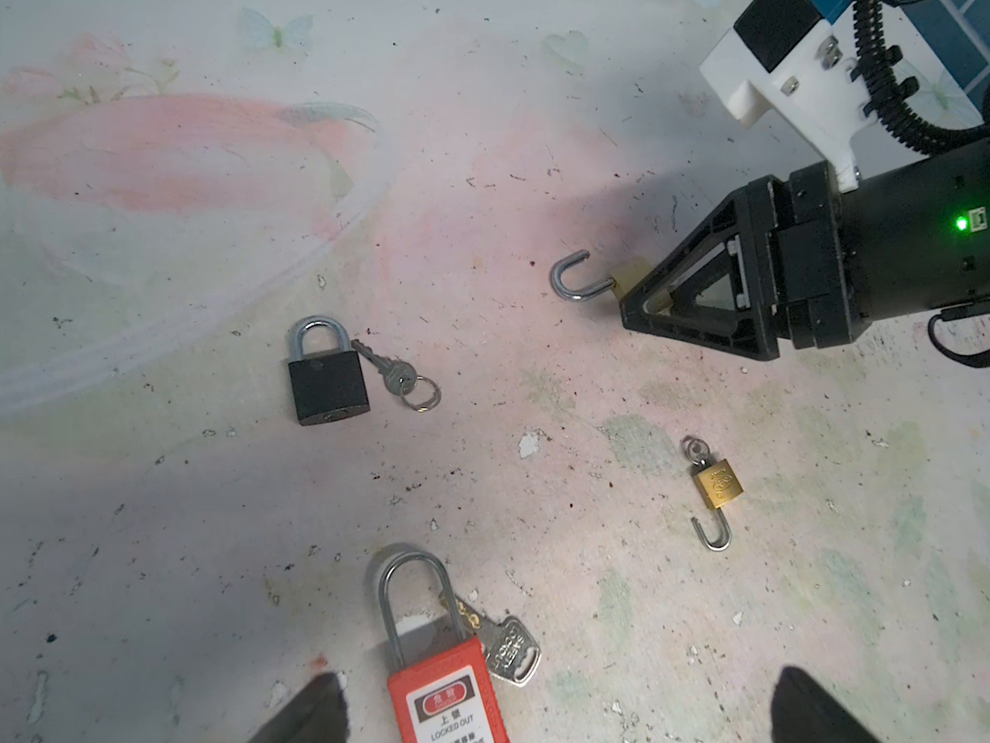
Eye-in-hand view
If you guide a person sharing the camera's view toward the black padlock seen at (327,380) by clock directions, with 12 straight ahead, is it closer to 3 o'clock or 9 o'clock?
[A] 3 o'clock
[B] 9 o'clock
[B]
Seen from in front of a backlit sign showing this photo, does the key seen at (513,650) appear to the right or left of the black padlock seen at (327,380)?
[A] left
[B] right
[B]
